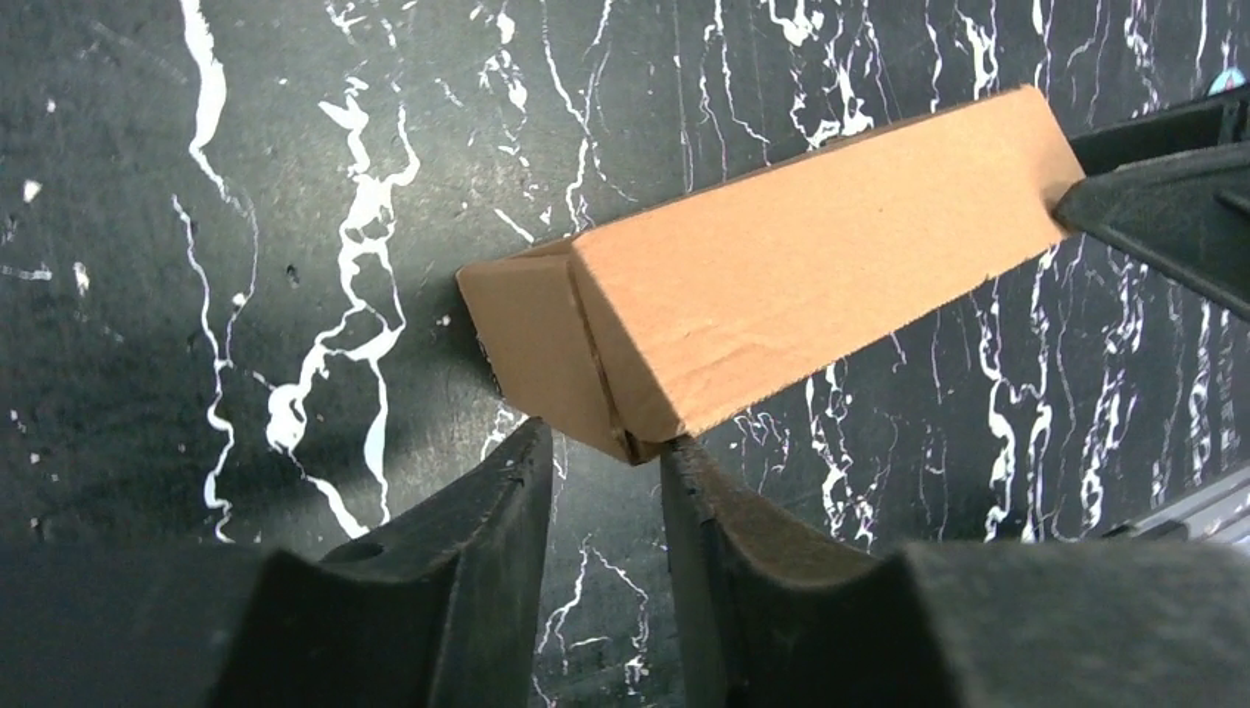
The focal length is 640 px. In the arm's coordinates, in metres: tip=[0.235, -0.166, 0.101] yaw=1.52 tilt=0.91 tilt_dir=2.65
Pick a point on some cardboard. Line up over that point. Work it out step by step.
Cardboard: pixel (653, 320)
Going straight down, the gripper lands at: (582, 427)
Error right in the image ≈ 0.004 m
Error up in the image ≈ 0.027 m
Image right, in the arm's axes = (cos(yaw), sin(yaw)) = (cos(1.52), sin(1.52)) = (0.051, 0.999)
Image up, in the arm's axes = (-sin(yaw), cos(yaw)) = (-0.999, 0.051)
Move = error right × image right + error up × image up = 0.004 × (0.051, 0.999) + 0.027 × (-0.999, 0.051) = (-0.027, 0.005) m
New position = tip + move = (0.235, -0.166) + (-0.027, 0.005) = (0.208, -0.161) m
Length of the move = √((-0.027)² + 0.005²) = 0.027 m
Lined up before moving (within 0.02 m)? 0.027 ≥ 0.02, so no
